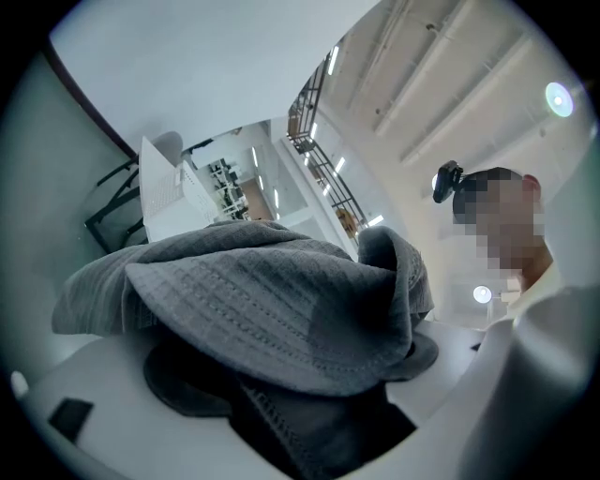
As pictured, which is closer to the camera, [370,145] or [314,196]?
[314,196]

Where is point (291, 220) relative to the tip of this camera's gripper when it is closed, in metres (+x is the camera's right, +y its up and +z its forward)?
(-0.208, 0.524, 3.155)

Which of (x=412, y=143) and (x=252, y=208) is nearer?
(x=412, y=143)

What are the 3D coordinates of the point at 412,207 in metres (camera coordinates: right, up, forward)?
(3.929, 1.169, 4.143)

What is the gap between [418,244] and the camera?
4.16 metres

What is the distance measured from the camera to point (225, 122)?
4.318 ft

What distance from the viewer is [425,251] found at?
407.9 centimetres

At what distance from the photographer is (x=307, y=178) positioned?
11.083 feet

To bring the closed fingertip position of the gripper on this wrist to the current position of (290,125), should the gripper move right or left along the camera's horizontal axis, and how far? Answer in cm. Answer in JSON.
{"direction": "left", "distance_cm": 29.5}

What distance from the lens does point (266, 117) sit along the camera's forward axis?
156.1 centimetres

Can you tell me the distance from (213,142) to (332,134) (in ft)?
18.19

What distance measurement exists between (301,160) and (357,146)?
266.9 cm

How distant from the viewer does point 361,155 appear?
4.40 m

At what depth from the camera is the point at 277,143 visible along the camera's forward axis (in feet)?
11.97

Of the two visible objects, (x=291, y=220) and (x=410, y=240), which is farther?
(x=410, y=240)

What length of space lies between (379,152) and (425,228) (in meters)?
3.20

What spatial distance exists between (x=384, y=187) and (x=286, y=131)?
3.65 metres

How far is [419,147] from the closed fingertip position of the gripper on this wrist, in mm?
5756

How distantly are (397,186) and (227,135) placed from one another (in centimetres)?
610.4

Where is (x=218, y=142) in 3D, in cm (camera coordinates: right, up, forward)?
(-275.8, 335.7, 389.6)

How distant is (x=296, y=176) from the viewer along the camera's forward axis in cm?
345.1

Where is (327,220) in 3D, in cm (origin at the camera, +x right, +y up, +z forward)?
(65.4, 47.3, 325.9)

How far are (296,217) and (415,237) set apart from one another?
13.979 feet

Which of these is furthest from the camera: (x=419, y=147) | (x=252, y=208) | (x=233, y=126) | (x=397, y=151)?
(x=252, y=208)

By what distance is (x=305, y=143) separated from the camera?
166.51 inches

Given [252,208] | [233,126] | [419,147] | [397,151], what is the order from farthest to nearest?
[252,208]
[397,151]
[419,147]
[233,126]
